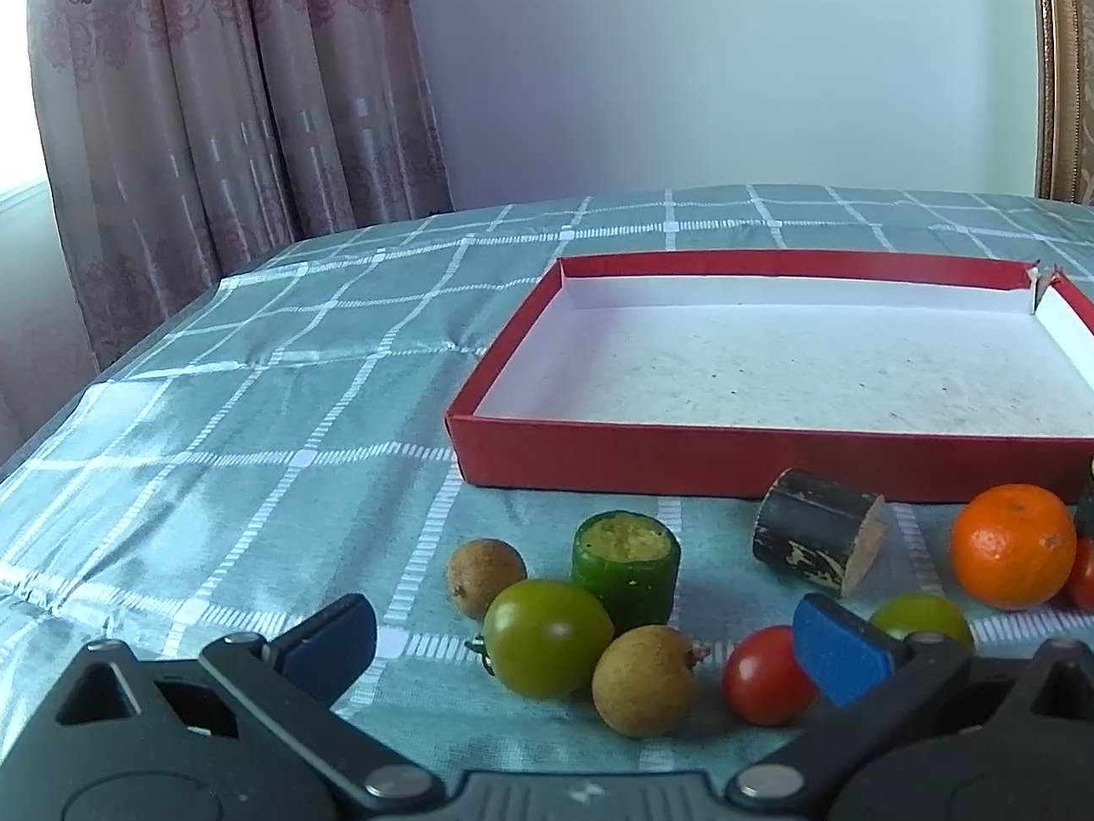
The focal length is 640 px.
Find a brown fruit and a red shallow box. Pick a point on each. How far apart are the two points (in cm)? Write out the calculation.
Brown fruit: at (483, 566), depth ≈ 19.4 cm
Red shallow box: at (908, 377), depth ≈ 29.3 cm
Offset in the image plane ≈ 20.9 cm
Depth offset = 29.3 − 19.4 = 9.9 cm
Distance = √(offset in the image plane² + depth offset²) = √(20.9² + 9.9²) = 23.1 cm
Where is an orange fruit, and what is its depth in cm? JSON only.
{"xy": [1011, 546], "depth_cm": 16.2}
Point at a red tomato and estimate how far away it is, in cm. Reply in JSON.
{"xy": [766, 688], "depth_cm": 15.0}
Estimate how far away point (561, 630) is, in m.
0.164
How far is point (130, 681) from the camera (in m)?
0.070
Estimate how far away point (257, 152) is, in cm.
86.0
